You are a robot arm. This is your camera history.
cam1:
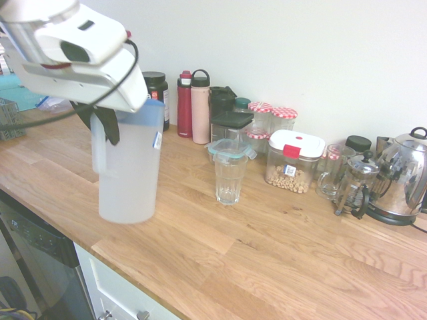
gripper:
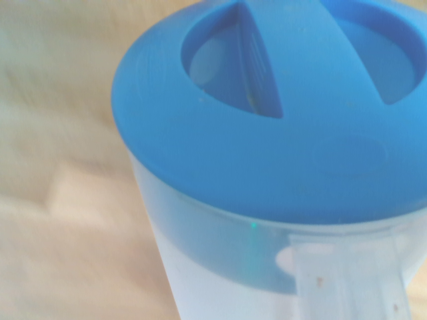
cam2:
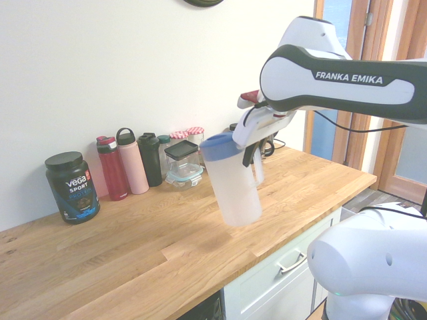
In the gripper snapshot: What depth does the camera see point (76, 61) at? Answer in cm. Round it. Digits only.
49

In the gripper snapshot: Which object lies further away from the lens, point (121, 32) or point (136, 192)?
point (121, 32)

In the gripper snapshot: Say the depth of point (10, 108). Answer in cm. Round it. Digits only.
47

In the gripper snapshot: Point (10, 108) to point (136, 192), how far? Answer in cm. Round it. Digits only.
19

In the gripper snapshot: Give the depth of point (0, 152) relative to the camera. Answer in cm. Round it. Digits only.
45

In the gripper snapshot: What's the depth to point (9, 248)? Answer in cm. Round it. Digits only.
40

